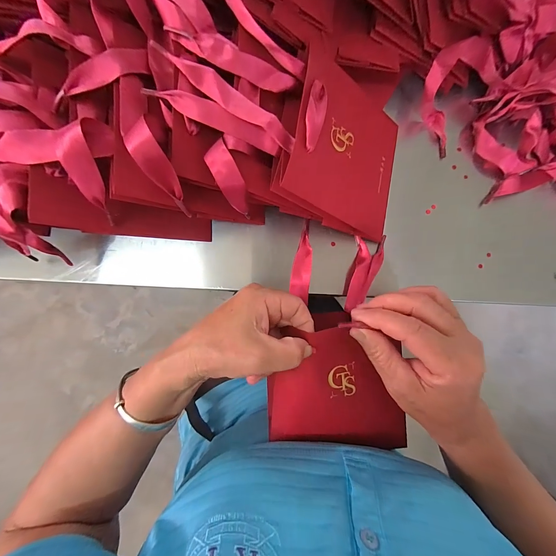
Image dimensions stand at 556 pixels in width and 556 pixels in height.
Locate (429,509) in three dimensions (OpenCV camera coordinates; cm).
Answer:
(11.0, 16.9, 18.9)

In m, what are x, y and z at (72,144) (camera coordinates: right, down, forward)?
(-0.136, -0.088, 0.172)

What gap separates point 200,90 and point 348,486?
0.320 metres

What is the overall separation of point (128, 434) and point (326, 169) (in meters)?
0.272

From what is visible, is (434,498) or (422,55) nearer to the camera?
(434,498)

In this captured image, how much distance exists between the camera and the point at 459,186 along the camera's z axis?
0.999 ft

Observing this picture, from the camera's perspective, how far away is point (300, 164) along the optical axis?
209mm

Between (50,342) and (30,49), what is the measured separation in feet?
3.952

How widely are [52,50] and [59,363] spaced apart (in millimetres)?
1217

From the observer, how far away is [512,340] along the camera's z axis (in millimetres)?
1202

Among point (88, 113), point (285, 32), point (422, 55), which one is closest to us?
point (88, 113)

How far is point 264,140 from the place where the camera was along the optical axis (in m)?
0.206

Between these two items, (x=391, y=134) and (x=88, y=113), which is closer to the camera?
(x=88, y=113)

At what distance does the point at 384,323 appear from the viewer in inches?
7.64

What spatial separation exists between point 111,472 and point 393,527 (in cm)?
21.7

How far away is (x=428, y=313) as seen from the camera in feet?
0.626

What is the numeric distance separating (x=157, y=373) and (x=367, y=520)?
7.05 inches

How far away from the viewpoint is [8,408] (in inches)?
48.30

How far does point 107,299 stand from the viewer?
1.015 metres

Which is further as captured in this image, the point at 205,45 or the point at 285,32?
the point at 285,32

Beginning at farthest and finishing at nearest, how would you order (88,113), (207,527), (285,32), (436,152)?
1. (436,152)
2. (285,32)
3. (88,113)
4. (207,527)

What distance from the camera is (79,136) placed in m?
0.171

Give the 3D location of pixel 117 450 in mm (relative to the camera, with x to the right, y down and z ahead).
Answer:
(-126, 136, 205)
